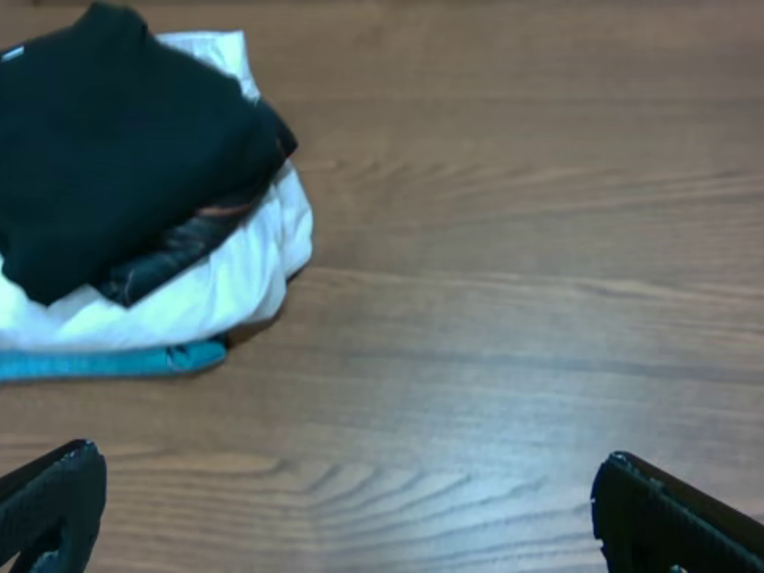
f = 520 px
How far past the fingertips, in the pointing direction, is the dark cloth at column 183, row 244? ~27.2 cm.
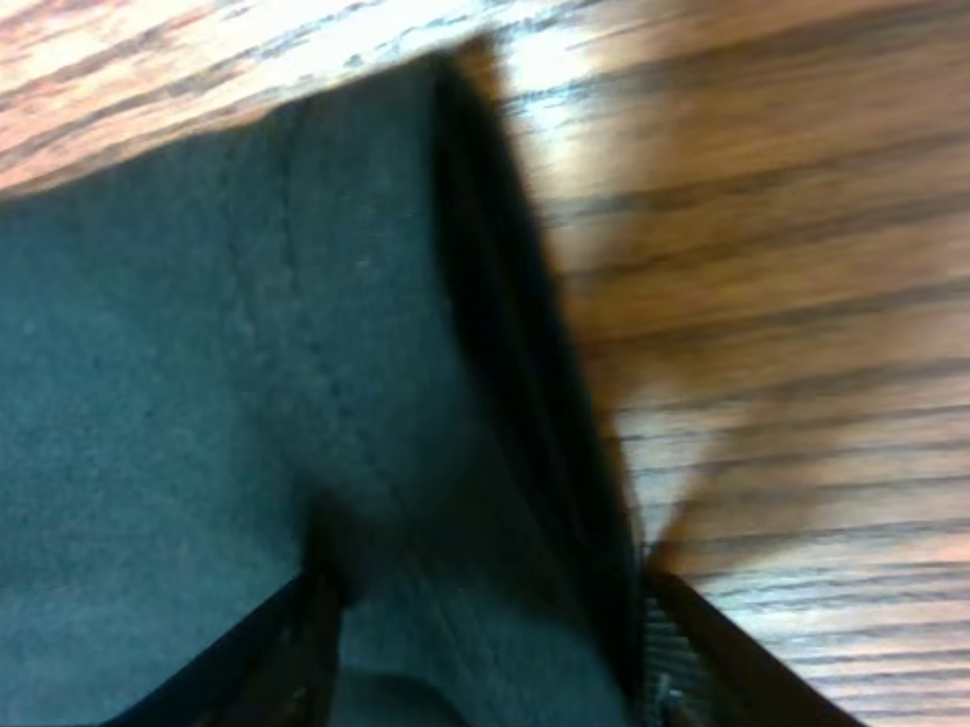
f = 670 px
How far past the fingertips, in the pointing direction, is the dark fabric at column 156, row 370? ~0.5 cm.
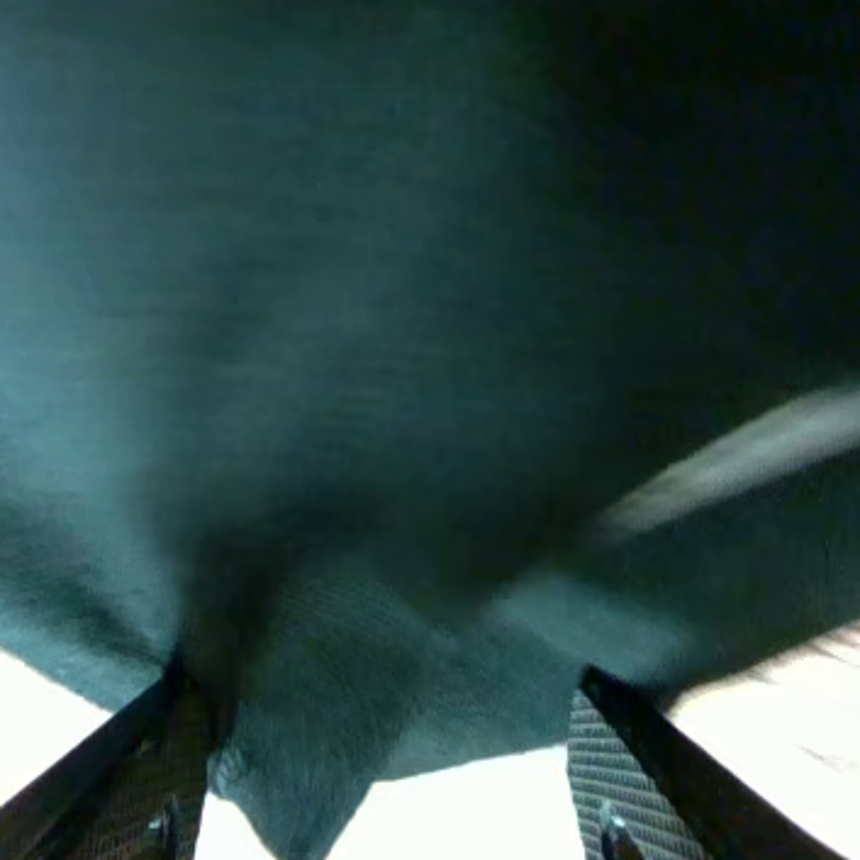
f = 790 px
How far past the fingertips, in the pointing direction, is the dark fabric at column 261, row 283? ~2.8 cm.
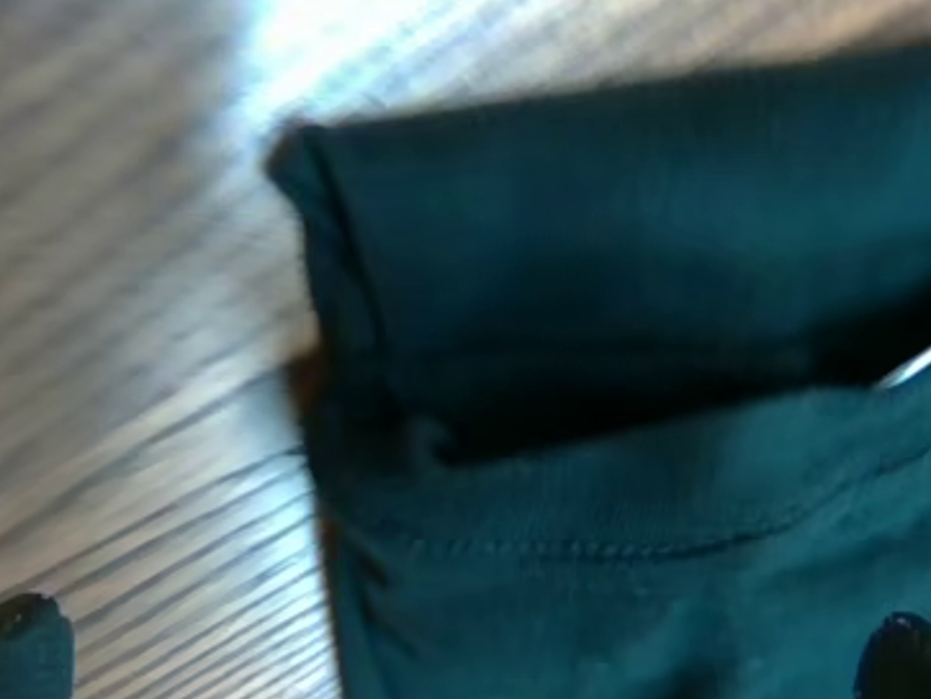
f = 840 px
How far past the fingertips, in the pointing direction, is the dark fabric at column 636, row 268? ~7.0 cm.
